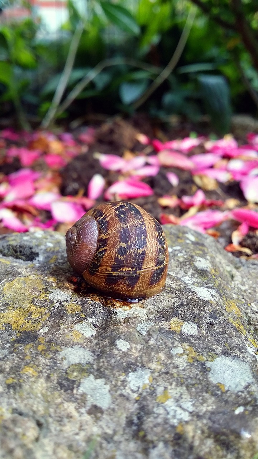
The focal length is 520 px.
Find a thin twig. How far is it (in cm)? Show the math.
Location: (64, 76)
Edges: (46, 128), (83, 20)
Apparent size = √((83 − 46)² + (128 − 20)²) = 114 px
Physical size ≈ 13.3 cm
Depth = focal length × physical size / apparent size = 520 × 13.3 / 114 = 60.7 cm
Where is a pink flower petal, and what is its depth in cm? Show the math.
Location: (128, 189)
Edges: (105, 192), (151, 188)
Apparent size = √((151 − 105)² + (192 − 188)²) = 46 px
Physical size ≈ 3.8 cm
Depth = focal length × physical size / apparent size = 520 × 3.8 / 46 = 43.0 cm
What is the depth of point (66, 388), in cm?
24.3
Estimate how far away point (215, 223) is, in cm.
38.8
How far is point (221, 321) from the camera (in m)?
0.276
